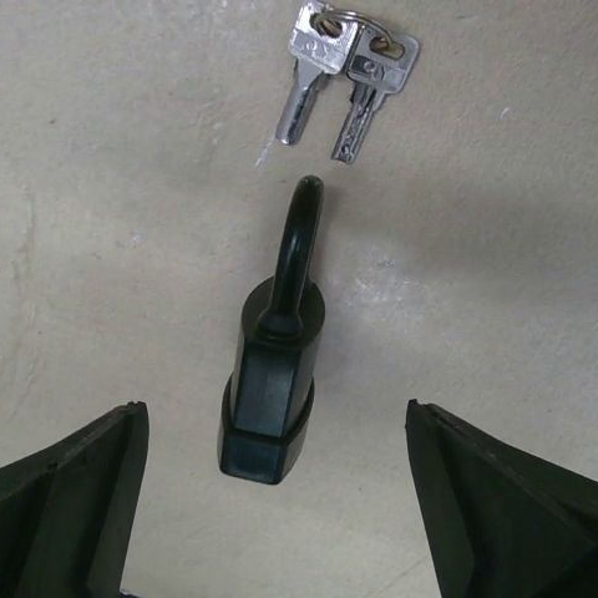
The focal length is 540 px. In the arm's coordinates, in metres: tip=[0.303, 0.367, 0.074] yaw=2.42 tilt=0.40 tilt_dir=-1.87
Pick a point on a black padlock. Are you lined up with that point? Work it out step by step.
Black padlock: at (269, 391)
Where the gripper would land: (281, 391)
Gap right in the image ≈ -0.004 m
Gap up in the image ≈ 0.000 m
Image right, in the arm's axes = (cos(yaw), sin(yaw)) = (cos(2.42), sin(2.42)) = (-0.751, 0.661)
Image up, in the arm's axes = (-sin(yaw), cos(yaw)) = (-0.661, -0.751)
Move = gap right · image right + gap up · image up = -0.004 · (-0.751, 0.661) + 0.000 · (-0.661, -0.751) = (0.003, -0.003) m
Target = tip + move = (0.303, 0.367) + (0.003, -0.003) = (0.306, 0.364) m
Distance to move = √(0.003² + (-0.003)²) = 0.004 m
Lined up (within 0.02 m)? 0.004 < 0.02, so yes
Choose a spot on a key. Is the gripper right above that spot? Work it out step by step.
Key: at (320, 50)
Where the gripper would land: (281, 391)
Gap right in the image ≈ 0.003 m
Gap up in the image ≈ 0.087 m
Image right, in the arm's axes = (cos(yaw), sin(yaw)) = (cos(2.42), sin(2.42)) = (-0.751, 0.661)
Image up, in the arm's axes = (-sin(yaw), cos(yaw)) = (-0.661, -0.751)
Move = gap right · image right + gap up · image up = 0.003 · (-0.751, 0.661) + 0.087 · (-0.661, -0.751) = (-0.060, -0.063) m
Target = tip + move = (0.303, 0.367) + (-0.060, -0.063) = (0.243, 0.304) m
Distance to move = √((-0.060)² + (-0.063)²) = 0.087 m
Lined up (within 0.02 m)? 0.087 ≥ 0.02, so no
